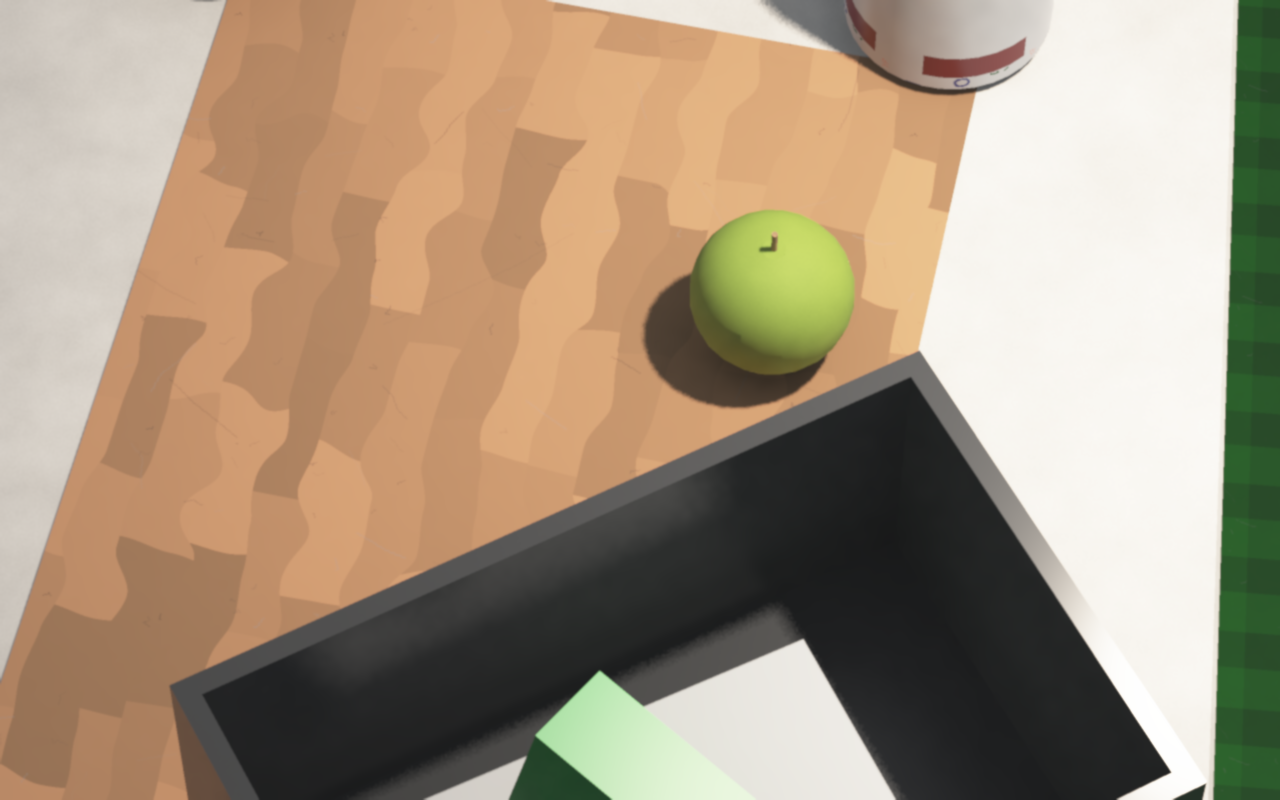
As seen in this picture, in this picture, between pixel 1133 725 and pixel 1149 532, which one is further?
pixel 1149 532

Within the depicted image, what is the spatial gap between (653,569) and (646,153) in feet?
0.794

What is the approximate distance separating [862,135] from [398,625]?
356 millimetres

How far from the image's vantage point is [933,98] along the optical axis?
194.6cm

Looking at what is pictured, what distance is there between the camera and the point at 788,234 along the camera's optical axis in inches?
72.38

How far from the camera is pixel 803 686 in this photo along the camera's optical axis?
1762mm

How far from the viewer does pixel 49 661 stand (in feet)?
5.915

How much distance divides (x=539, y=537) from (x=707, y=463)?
2.65 inches

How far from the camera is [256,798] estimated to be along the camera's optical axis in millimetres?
1637

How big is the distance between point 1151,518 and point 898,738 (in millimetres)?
141

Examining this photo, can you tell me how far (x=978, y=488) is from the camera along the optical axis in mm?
1712

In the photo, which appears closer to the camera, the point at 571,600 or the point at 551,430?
the point at 571,600

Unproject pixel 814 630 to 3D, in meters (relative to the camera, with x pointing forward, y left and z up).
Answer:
(1.808, -0.066, -0.087)

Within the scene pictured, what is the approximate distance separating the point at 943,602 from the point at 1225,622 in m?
0.901

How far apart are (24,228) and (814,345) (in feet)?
1.066

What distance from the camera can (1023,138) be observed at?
1.936 metres

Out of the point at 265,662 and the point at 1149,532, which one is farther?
the point at 1149,532

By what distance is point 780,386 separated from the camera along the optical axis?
1870mm

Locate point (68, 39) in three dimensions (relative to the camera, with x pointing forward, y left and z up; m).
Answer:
(1.961, 0.235, 0.148)

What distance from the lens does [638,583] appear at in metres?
1.753

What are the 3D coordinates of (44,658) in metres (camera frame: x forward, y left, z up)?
(1.804, 0.225, -0.098)
